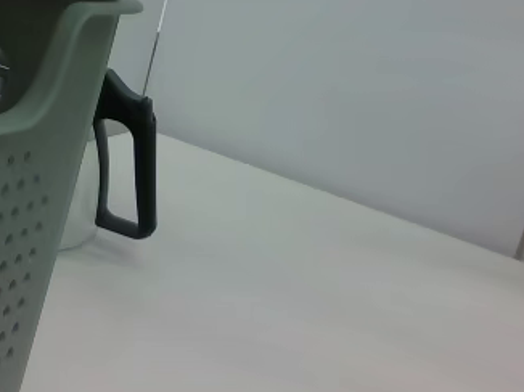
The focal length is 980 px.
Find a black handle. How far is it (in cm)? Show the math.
Pixel: (121, 103)
Opposite edges: (125, 84), (125, 235)
Span in the image = 235 - 84 = 151 px
Actual span: about 10.1 cm
Depth = focal length * actual span / span in the image = 980 * 10.1 / 151 = 65.5 cm
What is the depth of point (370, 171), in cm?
93.3
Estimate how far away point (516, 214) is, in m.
0.878
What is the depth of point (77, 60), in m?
0.337
